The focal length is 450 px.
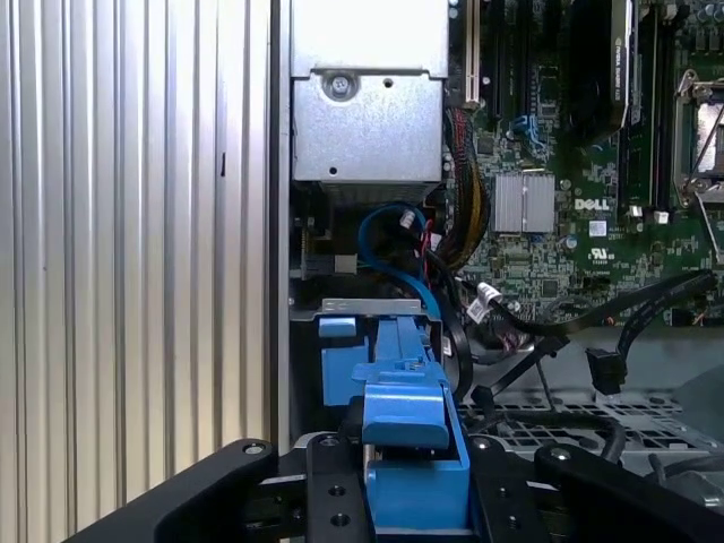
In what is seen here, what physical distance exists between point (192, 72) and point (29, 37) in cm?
12.7

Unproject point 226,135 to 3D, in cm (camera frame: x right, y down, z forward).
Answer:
(-10.7, -11.1, 34.9)

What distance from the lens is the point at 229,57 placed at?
0.347 metres

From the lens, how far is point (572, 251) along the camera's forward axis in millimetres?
334

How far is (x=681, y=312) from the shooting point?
0.337m

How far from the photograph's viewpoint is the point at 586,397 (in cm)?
35.3

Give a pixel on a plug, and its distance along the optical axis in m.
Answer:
[601,370], 0.154 m

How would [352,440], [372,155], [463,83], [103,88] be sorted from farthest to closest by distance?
[103,88] > [463,83] > [372,155] > [352,440]

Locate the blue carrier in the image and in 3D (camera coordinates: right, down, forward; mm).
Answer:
(406, 424), at (10, 34, 103)

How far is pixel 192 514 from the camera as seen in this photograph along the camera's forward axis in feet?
0.286

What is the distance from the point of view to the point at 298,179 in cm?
18.7

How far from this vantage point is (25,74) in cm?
34.3

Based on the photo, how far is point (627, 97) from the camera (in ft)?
0.847

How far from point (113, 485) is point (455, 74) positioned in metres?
0.413

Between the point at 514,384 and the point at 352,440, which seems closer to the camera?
the point at 352,440

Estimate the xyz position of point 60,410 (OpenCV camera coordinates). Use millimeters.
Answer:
(-240, 106, 351)

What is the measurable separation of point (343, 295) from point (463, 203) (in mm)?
89

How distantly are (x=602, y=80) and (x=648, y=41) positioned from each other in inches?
3.56

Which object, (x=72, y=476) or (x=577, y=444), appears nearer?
(x=577, y=444)
